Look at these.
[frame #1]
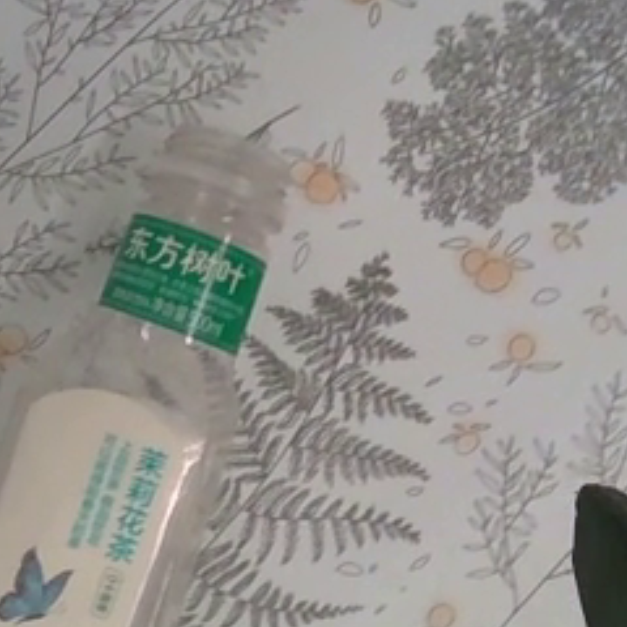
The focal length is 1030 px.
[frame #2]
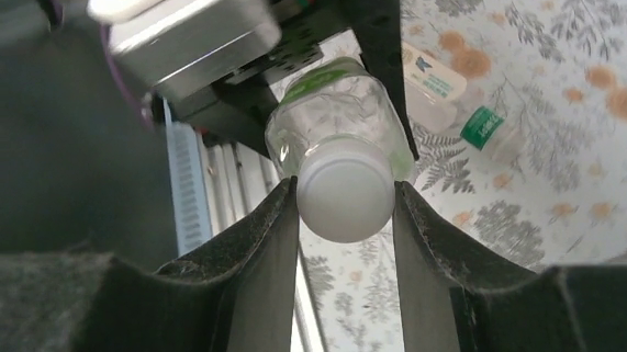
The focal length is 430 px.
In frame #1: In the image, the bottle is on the left.
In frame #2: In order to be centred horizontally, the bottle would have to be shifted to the left.
